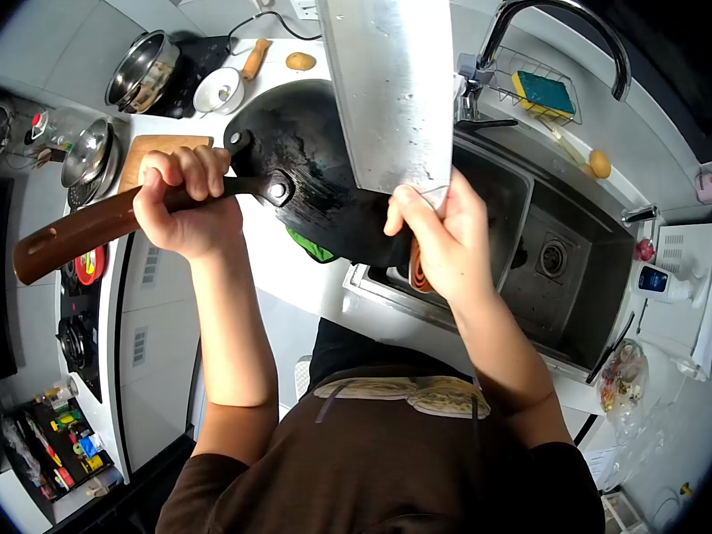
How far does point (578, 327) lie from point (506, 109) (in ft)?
2.86

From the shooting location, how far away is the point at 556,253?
2.178ft

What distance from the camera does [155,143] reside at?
0.54 m

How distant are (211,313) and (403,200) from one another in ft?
0.64

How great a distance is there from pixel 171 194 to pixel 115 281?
81.3 cm

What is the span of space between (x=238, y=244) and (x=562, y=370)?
66.9 centimetres

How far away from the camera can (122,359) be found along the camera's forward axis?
78.4cm

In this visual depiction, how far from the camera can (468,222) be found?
0.602 feet

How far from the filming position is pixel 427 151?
0.546 feet

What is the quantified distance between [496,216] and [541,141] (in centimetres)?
21.9

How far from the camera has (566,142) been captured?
0.44m

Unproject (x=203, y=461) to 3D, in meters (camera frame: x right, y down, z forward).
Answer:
(-0.139, 0.181, 0.175)

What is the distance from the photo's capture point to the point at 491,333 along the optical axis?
0.719 feet

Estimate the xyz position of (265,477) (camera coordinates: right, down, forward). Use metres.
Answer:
(-0.068, 0.164, 0.158)

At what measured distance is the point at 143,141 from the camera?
554 millimetres

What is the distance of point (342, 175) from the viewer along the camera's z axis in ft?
0.76

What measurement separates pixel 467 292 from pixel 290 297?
1.370ft

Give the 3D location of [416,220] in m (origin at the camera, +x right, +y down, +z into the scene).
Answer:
(0.043, -0.033, 0.191)
